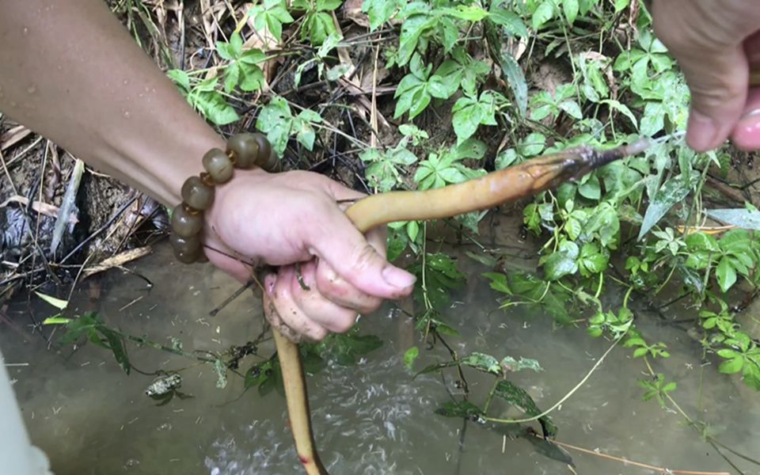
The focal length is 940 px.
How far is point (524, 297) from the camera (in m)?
0.67
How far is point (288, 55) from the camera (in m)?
0.75
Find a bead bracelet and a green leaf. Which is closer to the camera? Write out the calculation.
Bead bracelet: pixel (206, 185), depth ≈ 49.7 cm
Green leaf: pixel (666, 200), depth ≈ 62.2 cm
Depths: 49.7 < 62.2
Answer: bead bracelet
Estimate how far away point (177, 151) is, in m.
0.51
